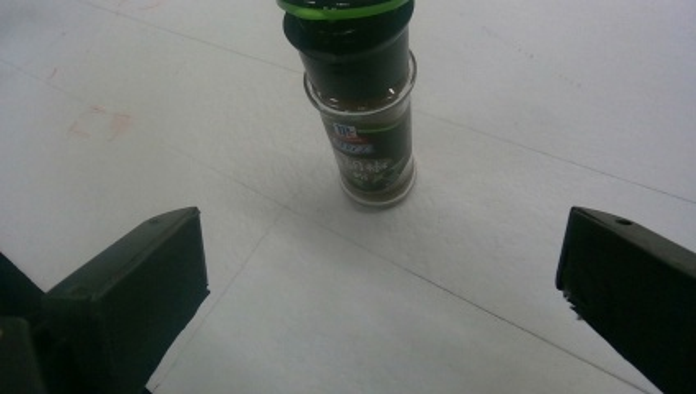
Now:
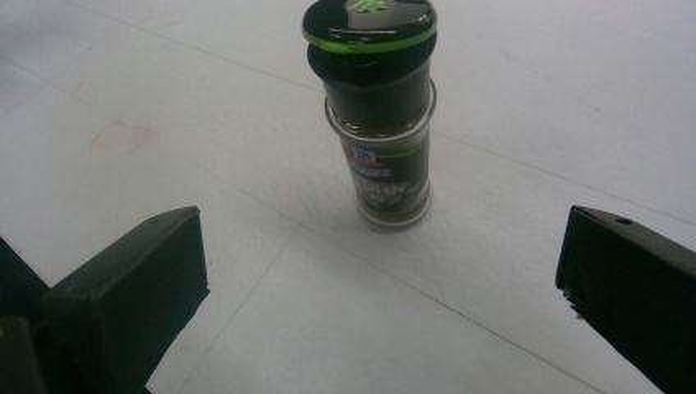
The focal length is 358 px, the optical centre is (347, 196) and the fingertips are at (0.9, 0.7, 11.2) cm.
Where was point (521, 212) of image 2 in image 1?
[504, 188]
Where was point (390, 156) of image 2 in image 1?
[372, 130]
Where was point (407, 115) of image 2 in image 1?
[387, 87]
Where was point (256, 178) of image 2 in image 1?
[239, 161]
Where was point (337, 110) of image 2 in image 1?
[316, 84]
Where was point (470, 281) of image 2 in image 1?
[454, 257]
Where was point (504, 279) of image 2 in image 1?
[488, 254]
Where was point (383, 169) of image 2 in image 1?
[365, 145]
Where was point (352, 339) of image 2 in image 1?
[338, 317]
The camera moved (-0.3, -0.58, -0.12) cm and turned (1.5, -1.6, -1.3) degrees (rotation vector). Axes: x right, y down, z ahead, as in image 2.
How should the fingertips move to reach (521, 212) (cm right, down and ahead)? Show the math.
Same point in image 1: (504, 188)
Lens distortion: small
Corrected for the turn = (504, 188) rotated by (-1.5, 1.6, 1.3) degrees = (516, 201)
Parallax in y = 201 - 212 = -11 px
Pixels from centre = 201 - 196 = 5 px
Depth = (focal length × move down - pixels from centre × move ahead) / parallax = (358 × (-0.58) - 5 × (-0.12)) / (-11) = (-207.64 - (-0.6)) / (-11) = -207.04 / (-11) = 18.8 cm
Right of the camera = (x - centre x) × depth / focal length = (521 - 347) × 18.8 / 358 = 9.1 cm
Down from the camera = (y - centre y) × depth / focal length = (212 - 196) × 18.8 / 358 = 0.8 cm
Offset = (right, down, depth) - fingertips = (9.1, 0.8, 18.8) - (0.9, 0.7, 11.2) = (8.2, 0.1, 7.6) cm
Is that point where the fingertips would close? no
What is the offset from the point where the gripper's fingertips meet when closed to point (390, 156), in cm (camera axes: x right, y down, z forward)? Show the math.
Same point in image 1: (372, 130)
Lens distortion: small
Corrected for the turn = (372, 130) rotated by (-1.5, 1.6, 1.3) degrees = (383, 140)
Parallax in y = 140 - 156 = -16 px
Pixels from centre = 140 - 196 = -56 px
Depth = (focal length × move down - pixels from centre × move ahead) / parallax = (358 × (-0.58) - (-56) × (-0.12)) / (-16) = (-207.64 - 6.72) / (-16) = -214.36 / (-16) = 13.4 cm
Right of the camera = (x - centre x) × depth / focal length = (390 - 347) × 13.4 / 358 = 1.6 cm
Down from the camera = (y - centre y) × depth / focal length = (156 - 196) × 13.4 / 358 = -1.5 cm
Offset = (right, down, depth) - fingertips = (1.6, -1.5, 13.4) - (0.9, 0.7, 11.2) = (0.7, -2.2, 2.2) cm
Is that point where the fingertips would close? no
